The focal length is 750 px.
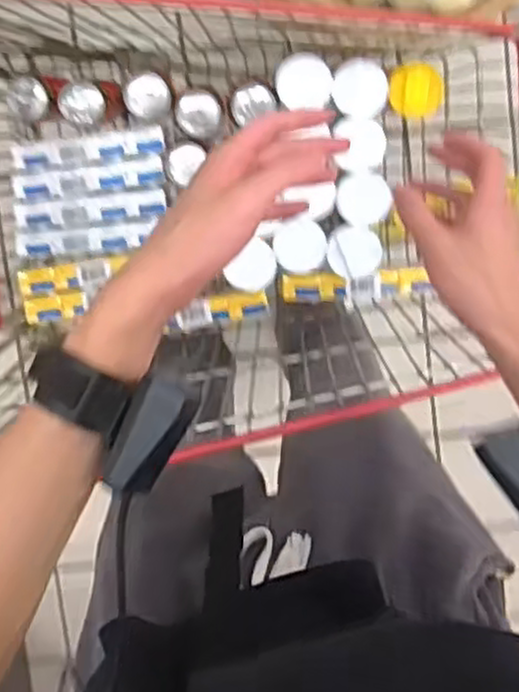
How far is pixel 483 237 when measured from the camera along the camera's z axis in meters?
0.53

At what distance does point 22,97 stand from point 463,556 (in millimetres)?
673

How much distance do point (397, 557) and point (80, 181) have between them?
1.870 feet

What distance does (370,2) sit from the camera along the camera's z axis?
83.5cm

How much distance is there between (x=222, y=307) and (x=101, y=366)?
528mm

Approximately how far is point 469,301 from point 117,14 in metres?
0.58

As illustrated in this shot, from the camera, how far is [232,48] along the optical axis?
935 mm

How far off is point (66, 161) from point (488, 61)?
536 millimetres

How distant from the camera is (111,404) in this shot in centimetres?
44.1

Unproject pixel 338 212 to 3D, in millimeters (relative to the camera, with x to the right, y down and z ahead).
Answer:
(95, -167, 905)

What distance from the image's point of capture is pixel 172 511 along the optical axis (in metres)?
0.78

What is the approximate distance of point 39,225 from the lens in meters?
0.92

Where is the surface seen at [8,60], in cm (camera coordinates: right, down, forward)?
(-34.2, -38.8, 94.2)

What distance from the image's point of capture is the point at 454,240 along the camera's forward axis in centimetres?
53.3

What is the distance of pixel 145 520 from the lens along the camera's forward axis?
76.3 cm

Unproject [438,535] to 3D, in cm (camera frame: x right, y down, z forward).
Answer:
(14.5, 14.9, 67.2)

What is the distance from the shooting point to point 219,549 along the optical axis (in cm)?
65.3
